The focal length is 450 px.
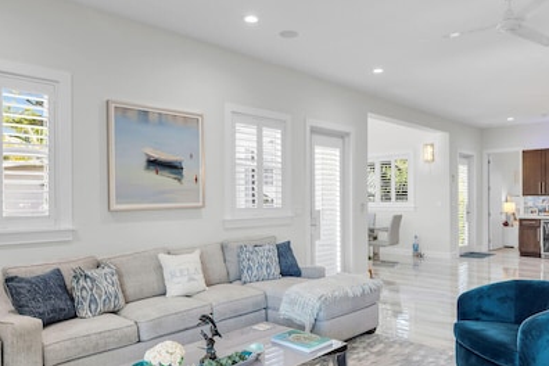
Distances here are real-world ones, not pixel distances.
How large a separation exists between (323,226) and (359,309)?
2194 mm

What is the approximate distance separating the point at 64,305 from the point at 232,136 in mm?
2453

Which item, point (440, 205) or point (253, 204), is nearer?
point (253, 204)

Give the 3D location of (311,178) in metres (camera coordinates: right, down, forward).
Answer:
(0.50, -0.06, 6.02)

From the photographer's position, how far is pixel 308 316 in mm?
3712

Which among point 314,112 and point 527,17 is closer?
point 527,17

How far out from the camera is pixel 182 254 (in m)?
4.30

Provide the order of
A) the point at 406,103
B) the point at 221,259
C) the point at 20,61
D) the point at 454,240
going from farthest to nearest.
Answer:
the point at 454,240
the point at 406,103
the point at 221,259
the point at 20,61

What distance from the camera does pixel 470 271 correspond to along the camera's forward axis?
771cm

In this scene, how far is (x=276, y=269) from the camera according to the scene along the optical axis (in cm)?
469

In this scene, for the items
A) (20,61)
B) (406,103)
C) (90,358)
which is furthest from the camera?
(406,103)

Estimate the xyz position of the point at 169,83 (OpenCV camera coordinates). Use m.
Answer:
(-1.02, -0.97, 4.58)

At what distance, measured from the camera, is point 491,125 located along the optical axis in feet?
32.9

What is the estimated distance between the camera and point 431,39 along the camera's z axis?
15.1 feet

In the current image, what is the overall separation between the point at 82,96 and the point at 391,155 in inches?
298

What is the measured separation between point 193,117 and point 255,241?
4.87ft

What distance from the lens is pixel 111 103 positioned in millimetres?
4105

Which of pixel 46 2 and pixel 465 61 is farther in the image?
pixel 465 61

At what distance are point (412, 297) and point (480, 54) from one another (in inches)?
124

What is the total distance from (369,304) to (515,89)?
175 inches

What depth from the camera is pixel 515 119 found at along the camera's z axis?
364 inches

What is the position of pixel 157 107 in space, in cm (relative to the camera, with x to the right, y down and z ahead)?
(-110, -71, 443)

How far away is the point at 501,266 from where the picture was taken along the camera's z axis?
8.10m
